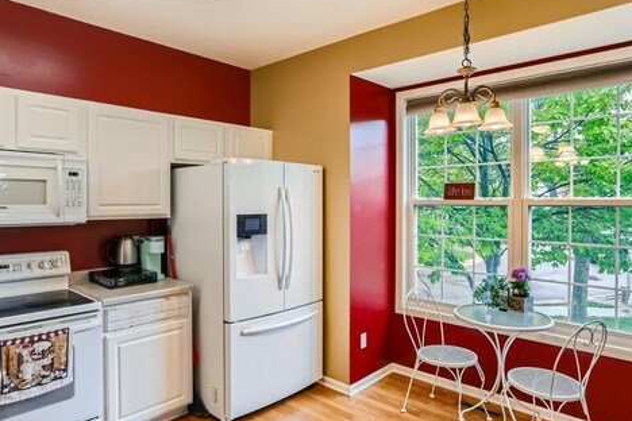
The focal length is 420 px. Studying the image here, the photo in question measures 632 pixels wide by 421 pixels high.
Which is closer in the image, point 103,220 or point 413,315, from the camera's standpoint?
point 103,220

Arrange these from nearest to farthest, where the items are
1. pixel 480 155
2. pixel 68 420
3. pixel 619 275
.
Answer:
pixel 68 420 → pixel 619 275 → pixel 480 155

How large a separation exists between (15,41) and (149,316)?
1912 millimetres

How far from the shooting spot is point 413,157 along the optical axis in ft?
11.9

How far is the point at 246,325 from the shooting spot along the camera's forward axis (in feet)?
9.15

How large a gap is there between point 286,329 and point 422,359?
3.13 feet

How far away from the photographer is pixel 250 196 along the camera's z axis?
2.81m

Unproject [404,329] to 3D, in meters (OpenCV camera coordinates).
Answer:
(0.74, 1.01, 3.62)

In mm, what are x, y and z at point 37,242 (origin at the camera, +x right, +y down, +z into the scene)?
(-1792, 203, 2649)

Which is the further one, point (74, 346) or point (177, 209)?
point (177, 209)

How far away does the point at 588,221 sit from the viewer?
109 inches

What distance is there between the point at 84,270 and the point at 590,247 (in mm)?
3359

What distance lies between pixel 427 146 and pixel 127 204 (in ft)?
7.75

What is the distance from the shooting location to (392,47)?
2949 mm

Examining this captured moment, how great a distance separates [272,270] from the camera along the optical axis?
295 cm

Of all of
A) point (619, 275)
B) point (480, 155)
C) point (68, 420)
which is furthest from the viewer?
point (480, 155)

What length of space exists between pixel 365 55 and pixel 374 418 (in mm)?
2550

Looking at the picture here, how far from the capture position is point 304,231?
3203mm

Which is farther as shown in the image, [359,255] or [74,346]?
[359,255]

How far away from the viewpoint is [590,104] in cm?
275

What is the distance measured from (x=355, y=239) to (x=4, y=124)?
2.39 meters

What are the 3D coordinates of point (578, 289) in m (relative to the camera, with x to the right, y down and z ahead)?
(1.71, 0.51, 2.83)

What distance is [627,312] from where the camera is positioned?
2.66 meters
